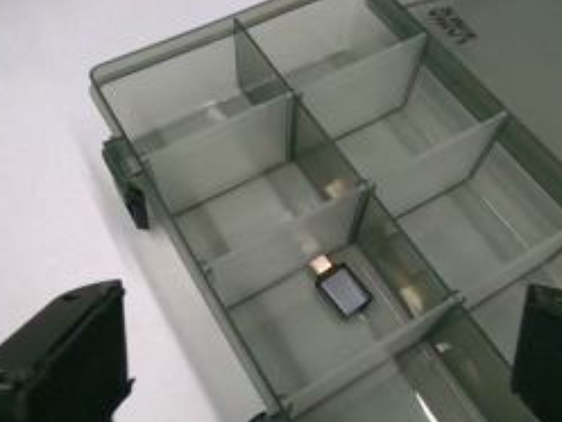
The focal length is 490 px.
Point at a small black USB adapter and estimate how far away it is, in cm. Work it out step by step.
Position in the image: (343, 291)
Endpoints: (314, 260), (361, 307)
Apparent span = √((361 - 314)² + (307 - 260)²) = 66 px
Physical span ≈ 2.6 cm
Depth = focal length × physical span / apparent span = 490 × 2.6 / 66 = 19.3 cm
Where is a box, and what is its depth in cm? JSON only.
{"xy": [424, 66], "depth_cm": 21.4}
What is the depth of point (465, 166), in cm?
20.4
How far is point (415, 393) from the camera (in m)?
0.179
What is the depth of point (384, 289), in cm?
19.5
